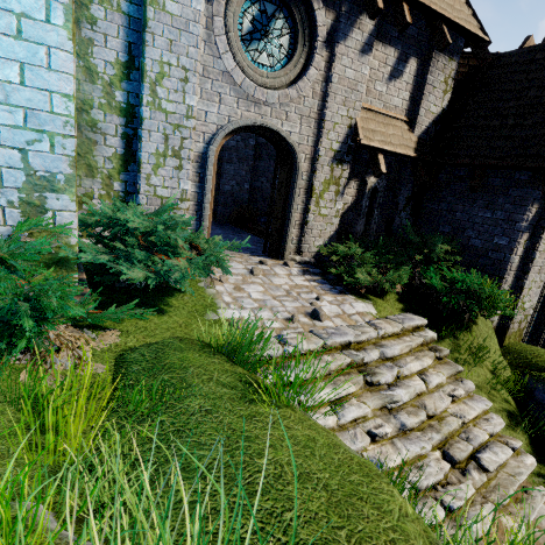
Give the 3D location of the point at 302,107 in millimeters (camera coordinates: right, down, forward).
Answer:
(650, -3506, 8313)

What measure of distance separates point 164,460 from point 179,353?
148cm

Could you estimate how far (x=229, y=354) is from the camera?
4.21 m

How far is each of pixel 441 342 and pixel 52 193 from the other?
7.28 m

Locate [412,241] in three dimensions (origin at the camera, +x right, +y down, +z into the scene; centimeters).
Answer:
(363, -76, 963)

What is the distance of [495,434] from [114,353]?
6320 mm

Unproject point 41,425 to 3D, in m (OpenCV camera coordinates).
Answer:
(-1.73, 1.16, 2.75)

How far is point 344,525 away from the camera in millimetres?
2128

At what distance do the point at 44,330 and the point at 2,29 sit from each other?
273cm

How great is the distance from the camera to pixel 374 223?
1019 centimetres

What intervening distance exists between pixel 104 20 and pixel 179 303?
15.5 ft

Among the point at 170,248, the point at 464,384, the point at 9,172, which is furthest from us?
the point at 464,384

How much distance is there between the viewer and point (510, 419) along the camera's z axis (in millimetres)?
6762

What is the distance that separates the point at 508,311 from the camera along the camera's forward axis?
731 centimetres

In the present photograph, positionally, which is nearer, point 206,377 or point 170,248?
point 206,377

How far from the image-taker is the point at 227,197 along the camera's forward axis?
13.7m

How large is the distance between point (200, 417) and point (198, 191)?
561cm

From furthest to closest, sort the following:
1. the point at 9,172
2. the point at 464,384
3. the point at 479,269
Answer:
the point at 479,269
the point at 464,384
the point at 9,172

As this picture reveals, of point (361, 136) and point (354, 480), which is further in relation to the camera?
point (361, 136)

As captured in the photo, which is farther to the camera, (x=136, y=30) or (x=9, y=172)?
(x=136, y=30)

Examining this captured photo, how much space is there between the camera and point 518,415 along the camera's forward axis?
23.0ft

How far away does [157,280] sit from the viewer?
15.1 ft

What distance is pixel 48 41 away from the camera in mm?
3723
